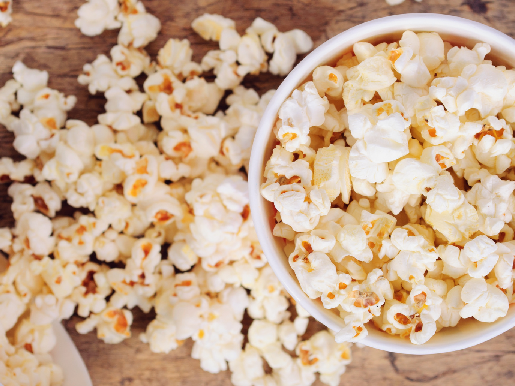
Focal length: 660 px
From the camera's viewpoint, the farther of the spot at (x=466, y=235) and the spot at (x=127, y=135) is the spot at (x=127, y=135).
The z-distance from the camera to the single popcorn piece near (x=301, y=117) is 25 cm.
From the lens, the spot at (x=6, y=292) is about 31 cm away.
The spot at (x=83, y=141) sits 31 cm from the camera.
